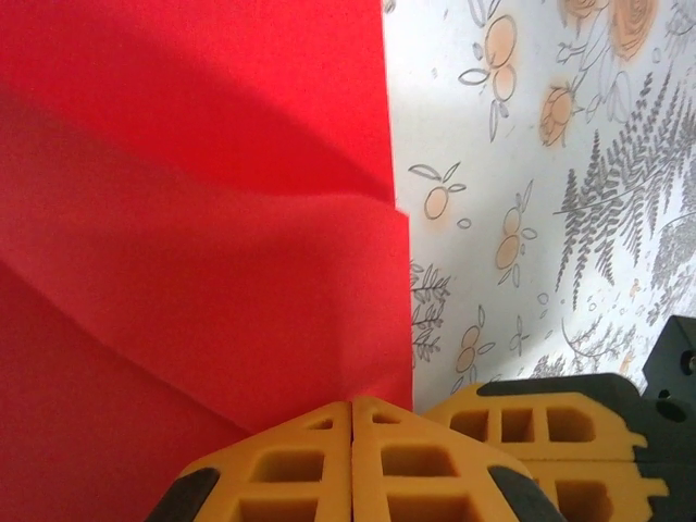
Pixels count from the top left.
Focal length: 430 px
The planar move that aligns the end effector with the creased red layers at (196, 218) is two centimetres to the left and five centimetres up.
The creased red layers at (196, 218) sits six centimetres from the camera.
